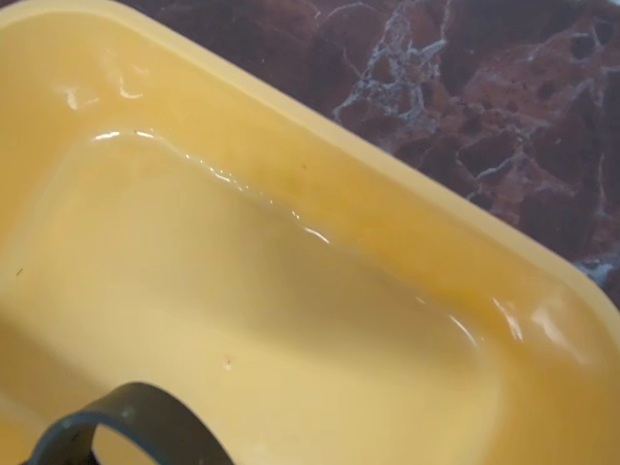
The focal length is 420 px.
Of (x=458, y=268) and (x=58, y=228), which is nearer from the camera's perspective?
(x=458, y=268)

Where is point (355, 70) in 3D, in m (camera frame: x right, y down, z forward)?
(0.020, -0.069, 0.212)

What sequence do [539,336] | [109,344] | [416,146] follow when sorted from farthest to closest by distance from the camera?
[416,146], [109,344], [539,336]

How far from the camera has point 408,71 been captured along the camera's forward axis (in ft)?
0.701

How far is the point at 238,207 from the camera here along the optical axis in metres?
0.190

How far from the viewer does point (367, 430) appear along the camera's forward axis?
0.178 m

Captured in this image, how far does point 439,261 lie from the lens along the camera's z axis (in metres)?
0.163

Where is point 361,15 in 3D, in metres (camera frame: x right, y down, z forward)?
(0.023, -0.094, 0.217)

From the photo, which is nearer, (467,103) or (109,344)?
(109,344)

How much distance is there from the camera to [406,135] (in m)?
0.208

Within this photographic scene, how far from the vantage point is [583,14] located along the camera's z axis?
22.4cm

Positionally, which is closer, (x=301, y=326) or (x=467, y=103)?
(x=301, y=326)

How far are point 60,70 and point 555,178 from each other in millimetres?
214

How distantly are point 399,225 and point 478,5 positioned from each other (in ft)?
0.412

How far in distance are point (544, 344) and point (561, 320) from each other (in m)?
0.017

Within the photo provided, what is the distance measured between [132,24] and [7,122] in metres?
0.066

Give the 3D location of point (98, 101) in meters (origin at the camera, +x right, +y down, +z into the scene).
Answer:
(-0.090, -0.051, 0.178)

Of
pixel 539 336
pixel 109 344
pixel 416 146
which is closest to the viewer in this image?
pixel 539 336

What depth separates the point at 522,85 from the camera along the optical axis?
21.6 centimetres

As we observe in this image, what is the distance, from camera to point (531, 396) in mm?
171

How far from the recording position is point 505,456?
17.0 cm

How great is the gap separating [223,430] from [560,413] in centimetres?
12.8

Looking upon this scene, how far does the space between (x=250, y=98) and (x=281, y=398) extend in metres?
0.113
